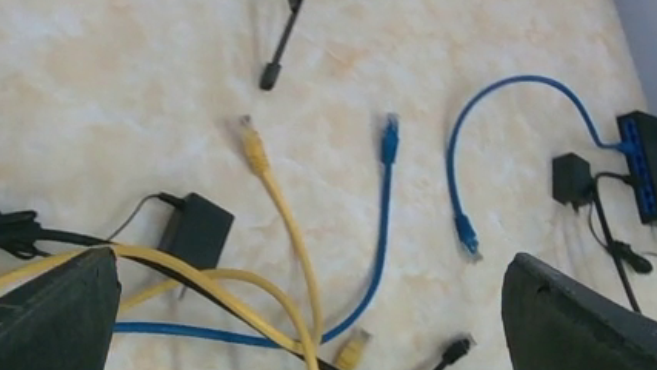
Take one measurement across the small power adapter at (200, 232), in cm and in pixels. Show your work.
Actual size ≈ 3.8 cm
Edge pixels: (169, 221), (225, 241)
Apparent size = √((225 − 169)² + (241 − 221)²) = 59 px
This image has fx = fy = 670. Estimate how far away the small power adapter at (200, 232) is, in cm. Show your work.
Depth = focal length × actual size / apparent size = 670 × 3.8 / 59 = 43.2 cm
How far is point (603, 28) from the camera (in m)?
0.89
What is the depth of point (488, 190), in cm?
64.1
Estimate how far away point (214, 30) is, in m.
0.51
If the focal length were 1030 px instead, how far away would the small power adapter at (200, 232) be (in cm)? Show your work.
Depth = focal length × actual size / apparent size = 1030 × 3.8 / 59 = 66.3 cm
